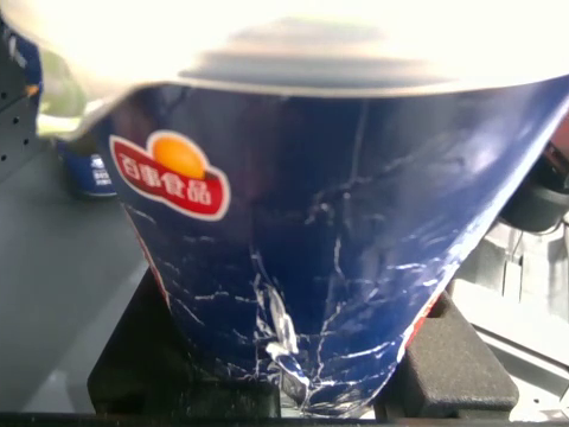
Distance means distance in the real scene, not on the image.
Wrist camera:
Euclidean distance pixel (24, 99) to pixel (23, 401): 0.24 meters
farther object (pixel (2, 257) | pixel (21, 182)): pixel (21, 182)
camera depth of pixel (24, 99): 0.31 meters
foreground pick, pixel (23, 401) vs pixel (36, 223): pixel (23, 401)
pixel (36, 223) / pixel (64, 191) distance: 0.04 meters
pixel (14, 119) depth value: 0.31 meters
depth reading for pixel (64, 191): 0.32 meters
